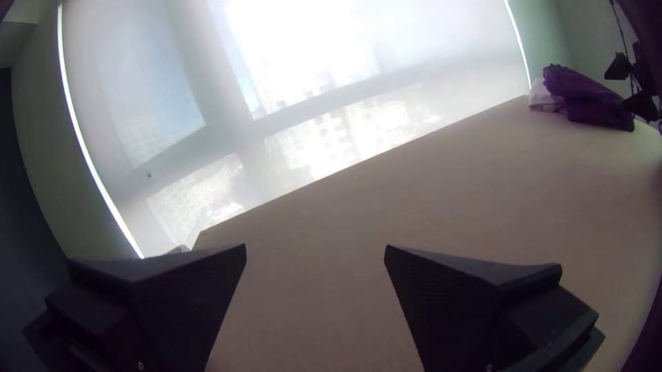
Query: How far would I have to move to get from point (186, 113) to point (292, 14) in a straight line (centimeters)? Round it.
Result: Roughly 42 centimeters.
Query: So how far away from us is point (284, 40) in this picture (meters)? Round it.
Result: Roughly 0.56 meters.
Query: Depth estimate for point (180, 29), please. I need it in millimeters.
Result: Roughly 496 millimeters.
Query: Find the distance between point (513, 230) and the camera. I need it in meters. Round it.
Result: Roughly 0.19 meters.
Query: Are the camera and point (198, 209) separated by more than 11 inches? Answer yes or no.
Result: Yes.
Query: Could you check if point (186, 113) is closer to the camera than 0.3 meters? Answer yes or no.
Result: No.
